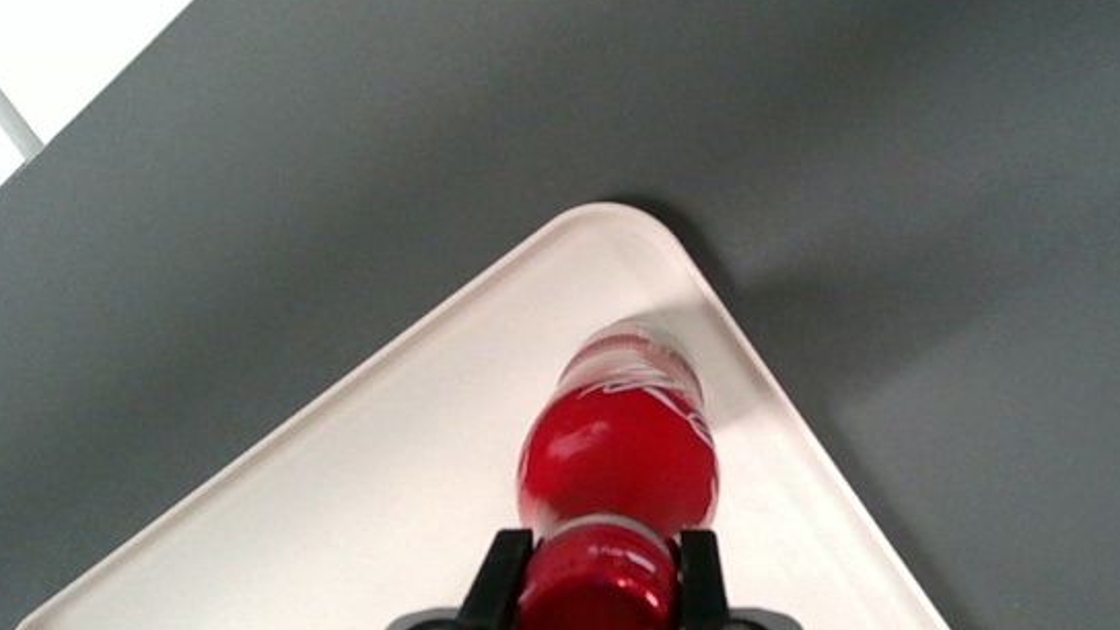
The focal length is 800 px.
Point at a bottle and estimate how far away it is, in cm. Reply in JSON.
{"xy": [620, 466], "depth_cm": 16.5}
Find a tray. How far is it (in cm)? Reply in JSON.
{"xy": [359, 517], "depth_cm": 32.9}
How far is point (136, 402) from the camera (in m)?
0.341
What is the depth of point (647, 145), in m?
0.297
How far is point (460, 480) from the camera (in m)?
0.320
